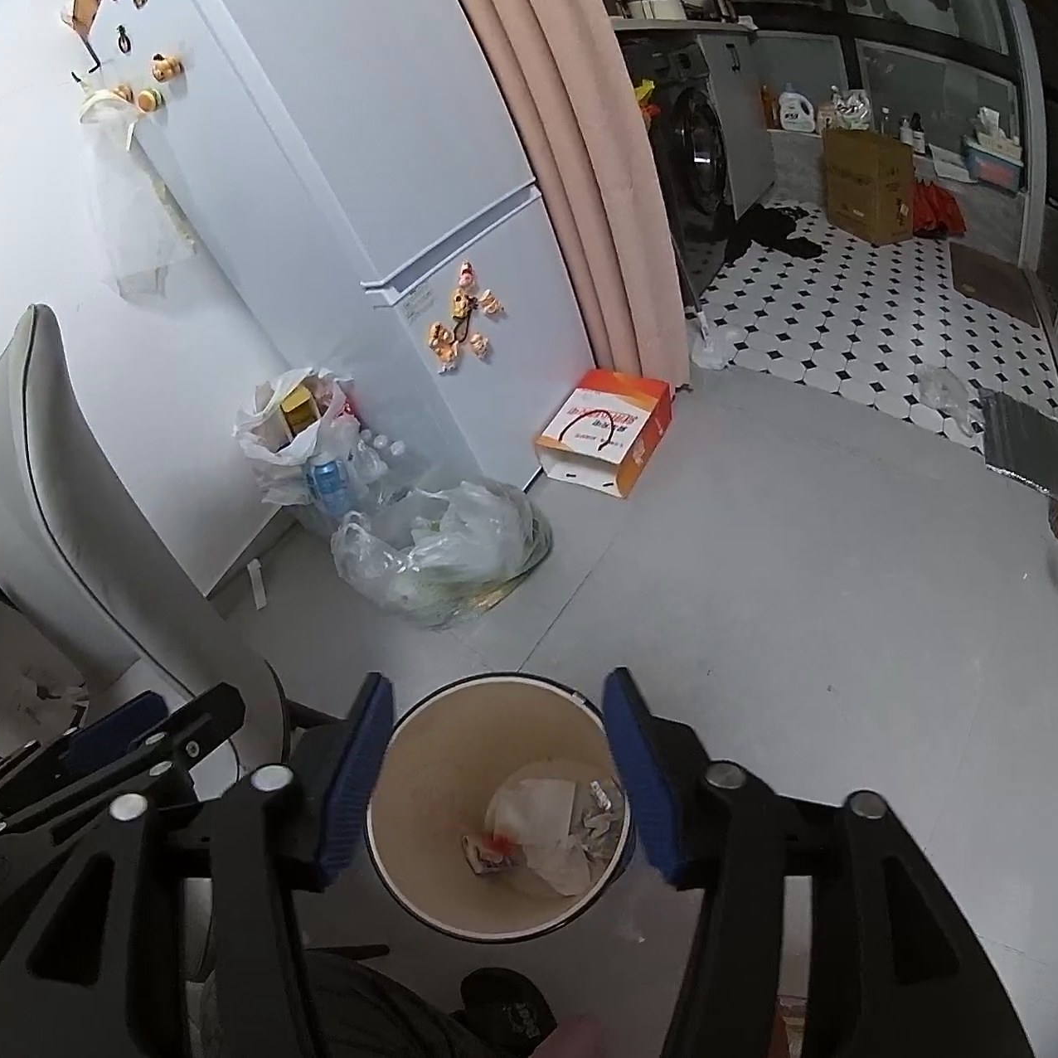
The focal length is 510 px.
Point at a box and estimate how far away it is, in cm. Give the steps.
Location: (612, 423)
Edge pixels: (563, 403), (650, 455)
Apparent size = √((650 - 563)² + (455 - 403)²) = 101 px
Physical size ≈ 22.1 cm
Depth = focal length × physical size / apparent size = 510 × 22.1 / 101 = 111.6 cm
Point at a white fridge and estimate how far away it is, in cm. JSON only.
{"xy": [336, 143], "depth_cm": 50.8}
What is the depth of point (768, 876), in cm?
5.2
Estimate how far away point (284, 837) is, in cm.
6.4
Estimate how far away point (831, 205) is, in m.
1.41
